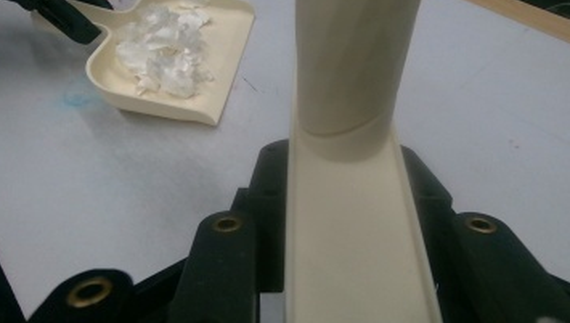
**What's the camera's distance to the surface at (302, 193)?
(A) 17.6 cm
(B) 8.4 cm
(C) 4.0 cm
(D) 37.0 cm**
B

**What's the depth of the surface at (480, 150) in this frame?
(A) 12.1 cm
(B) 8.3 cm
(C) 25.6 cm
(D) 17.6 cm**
C

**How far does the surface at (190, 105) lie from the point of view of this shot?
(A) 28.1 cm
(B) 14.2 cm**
A

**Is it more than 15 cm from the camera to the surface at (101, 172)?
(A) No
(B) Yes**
B

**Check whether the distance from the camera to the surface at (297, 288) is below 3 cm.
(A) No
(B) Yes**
A

